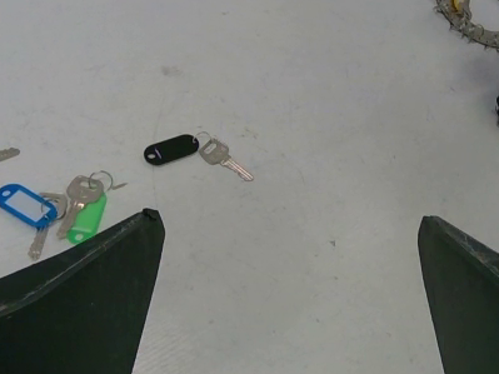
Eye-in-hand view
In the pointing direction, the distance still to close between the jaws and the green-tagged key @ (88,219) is 0.124 m.
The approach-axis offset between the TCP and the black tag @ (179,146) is 0.201 m.
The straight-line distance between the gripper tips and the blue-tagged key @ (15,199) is 0.303 m.
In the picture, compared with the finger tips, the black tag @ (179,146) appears higher.
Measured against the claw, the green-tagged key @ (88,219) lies left.
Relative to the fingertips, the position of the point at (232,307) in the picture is lower.
